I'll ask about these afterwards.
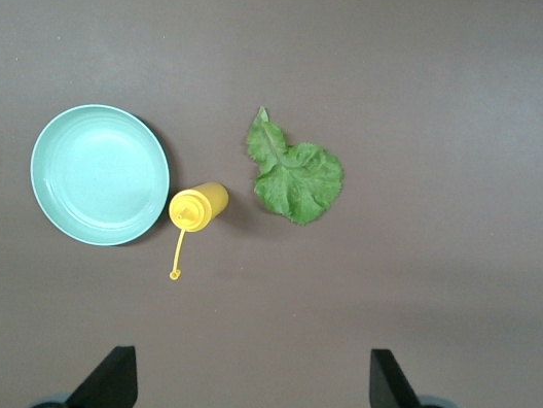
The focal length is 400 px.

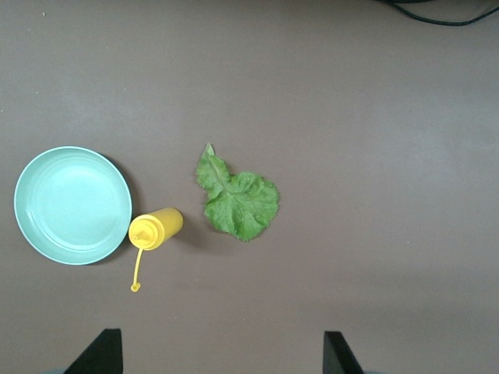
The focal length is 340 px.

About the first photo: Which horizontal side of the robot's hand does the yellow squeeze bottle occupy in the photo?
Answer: left
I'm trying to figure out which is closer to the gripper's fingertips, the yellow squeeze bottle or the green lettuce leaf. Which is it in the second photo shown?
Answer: the yellow squeeze bottle
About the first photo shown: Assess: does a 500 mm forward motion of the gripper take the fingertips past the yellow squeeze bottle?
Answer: yes
